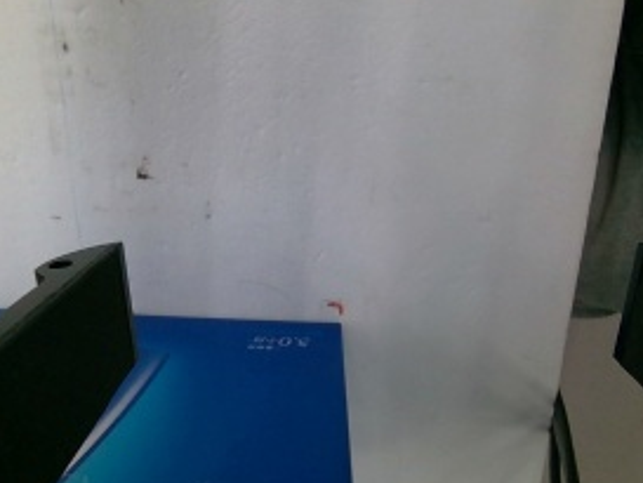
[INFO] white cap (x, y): not in this picture
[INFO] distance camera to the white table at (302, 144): 28.3 centimeters
